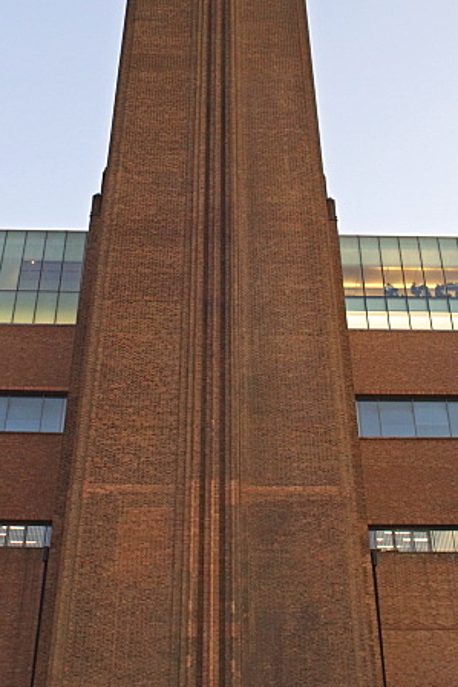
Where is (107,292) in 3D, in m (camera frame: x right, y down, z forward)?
(-4.05, -1.76, 31.24)

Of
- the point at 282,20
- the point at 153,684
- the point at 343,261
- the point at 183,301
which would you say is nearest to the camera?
the point at 153,684

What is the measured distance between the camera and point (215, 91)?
35.8 m

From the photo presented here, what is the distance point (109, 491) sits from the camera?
27768 millimetres

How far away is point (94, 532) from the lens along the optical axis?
27.1 m

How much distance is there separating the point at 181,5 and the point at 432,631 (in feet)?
85.3

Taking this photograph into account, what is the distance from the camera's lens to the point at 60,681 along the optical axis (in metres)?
25.3

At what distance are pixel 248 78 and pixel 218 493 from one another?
17.4 meters

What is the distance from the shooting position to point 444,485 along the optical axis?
3512 cm

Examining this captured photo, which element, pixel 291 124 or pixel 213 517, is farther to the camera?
pixel 291 124

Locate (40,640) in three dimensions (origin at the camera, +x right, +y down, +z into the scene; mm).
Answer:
(-5345, 8305, 27540)

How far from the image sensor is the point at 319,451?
28796 mm

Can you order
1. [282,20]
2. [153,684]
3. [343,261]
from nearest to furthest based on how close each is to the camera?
[153,684]
[282,20]
[343,261]

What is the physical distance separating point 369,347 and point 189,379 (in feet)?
36.6

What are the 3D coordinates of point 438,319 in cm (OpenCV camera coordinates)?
(982, -119, 4401)

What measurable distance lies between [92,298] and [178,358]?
12.9ft

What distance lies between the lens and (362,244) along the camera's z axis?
4686 cm

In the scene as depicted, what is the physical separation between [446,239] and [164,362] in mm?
22733

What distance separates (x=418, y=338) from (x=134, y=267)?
1300 cm

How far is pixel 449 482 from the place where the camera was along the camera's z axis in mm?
35173

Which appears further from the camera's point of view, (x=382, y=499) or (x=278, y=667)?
(x=382, y=499)

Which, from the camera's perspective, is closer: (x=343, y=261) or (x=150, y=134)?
(x=150, y=134)

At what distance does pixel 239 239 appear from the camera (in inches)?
1283
